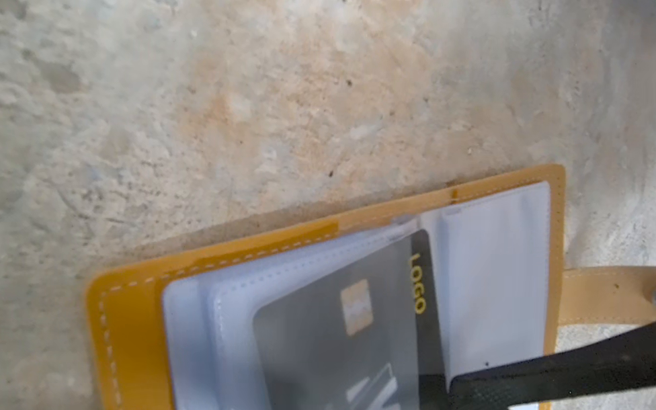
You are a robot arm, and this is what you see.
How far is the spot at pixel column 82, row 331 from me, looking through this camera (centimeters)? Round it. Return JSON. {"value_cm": 7}
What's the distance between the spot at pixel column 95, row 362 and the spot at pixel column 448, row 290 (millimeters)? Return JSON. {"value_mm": 101}
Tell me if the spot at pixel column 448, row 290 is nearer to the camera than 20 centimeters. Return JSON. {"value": true}
